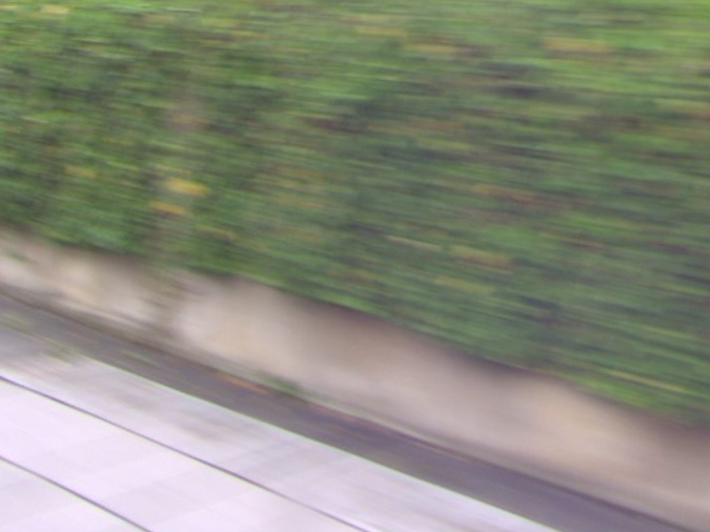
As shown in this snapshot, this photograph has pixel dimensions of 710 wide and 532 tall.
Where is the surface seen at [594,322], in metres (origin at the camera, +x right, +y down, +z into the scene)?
(0.92, 0.21, 3.91)

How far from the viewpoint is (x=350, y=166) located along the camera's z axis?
474cm

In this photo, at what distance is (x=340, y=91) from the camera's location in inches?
182

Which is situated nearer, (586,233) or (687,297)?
(687,297)

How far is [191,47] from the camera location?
222 inches

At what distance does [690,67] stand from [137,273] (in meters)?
3.47

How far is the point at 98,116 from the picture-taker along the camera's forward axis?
19.8 ft

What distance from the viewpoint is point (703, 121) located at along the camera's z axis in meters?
3.61

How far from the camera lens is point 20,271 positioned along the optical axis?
6839 mm

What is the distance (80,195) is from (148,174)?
19.5 inches

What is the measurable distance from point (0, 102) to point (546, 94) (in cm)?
395

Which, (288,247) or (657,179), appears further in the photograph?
(288,247)

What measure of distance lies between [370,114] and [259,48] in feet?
2.72

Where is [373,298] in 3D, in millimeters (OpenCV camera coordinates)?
(95, 132, 4643)

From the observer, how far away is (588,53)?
3.91 m

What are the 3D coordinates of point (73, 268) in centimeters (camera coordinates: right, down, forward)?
(-162, 0, 644)

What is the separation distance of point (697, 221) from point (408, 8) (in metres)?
1.64

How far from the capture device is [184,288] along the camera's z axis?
5.71 m

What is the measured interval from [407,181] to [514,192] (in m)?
0.52

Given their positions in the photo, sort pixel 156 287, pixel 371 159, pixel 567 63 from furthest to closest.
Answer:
pixel 156 287 > pixel 371 159 > pixel 567 63

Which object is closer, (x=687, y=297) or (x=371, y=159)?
(x=687, y=297)

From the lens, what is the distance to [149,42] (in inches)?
227

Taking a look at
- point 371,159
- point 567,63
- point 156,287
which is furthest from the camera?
point 156,287
